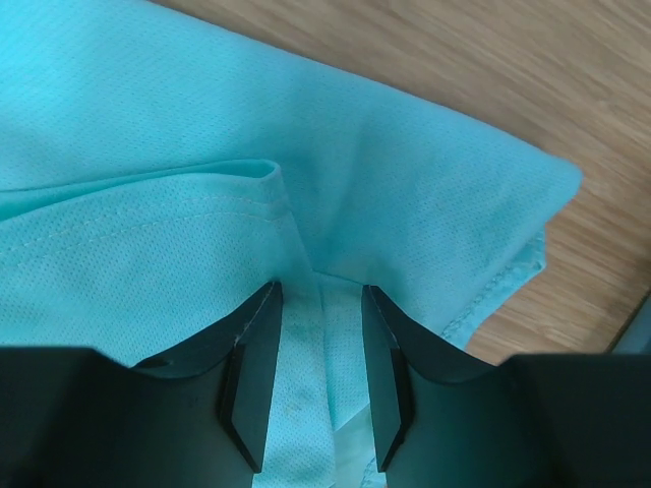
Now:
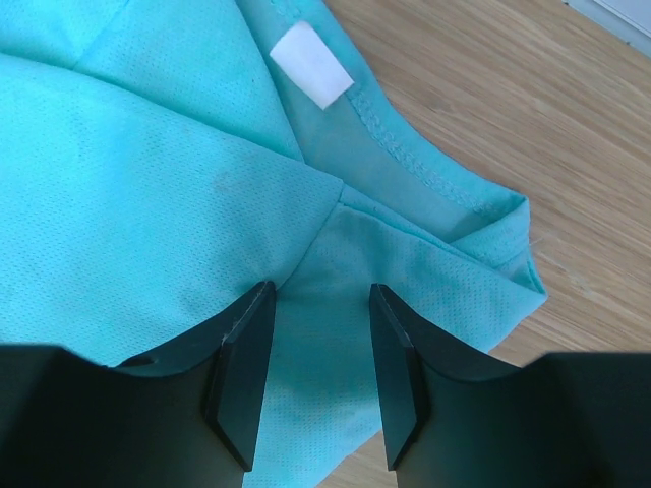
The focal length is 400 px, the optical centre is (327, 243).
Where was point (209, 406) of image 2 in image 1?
on the gripper
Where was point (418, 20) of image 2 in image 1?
out of view
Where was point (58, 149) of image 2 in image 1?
out of view
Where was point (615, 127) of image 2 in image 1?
out of view
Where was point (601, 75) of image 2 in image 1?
out of view
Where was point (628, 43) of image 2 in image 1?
out of view
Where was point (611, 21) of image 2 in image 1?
out of view
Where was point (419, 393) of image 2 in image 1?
on the gripper
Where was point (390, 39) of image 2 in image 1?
out of view
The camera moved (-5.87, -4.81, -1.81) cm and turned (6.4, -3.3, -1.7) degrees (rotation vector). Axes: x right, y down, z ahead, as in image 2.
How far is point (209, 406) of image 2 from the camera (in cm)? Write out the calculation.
In image 1: it moves with the camera, so can't triangulate
Depth by eye ~ 7.1 cm
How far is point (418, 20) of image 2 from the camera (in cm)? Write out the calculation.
In image 1: out of view, so can't triangulate
Depth by eye ~ 13.9 cm
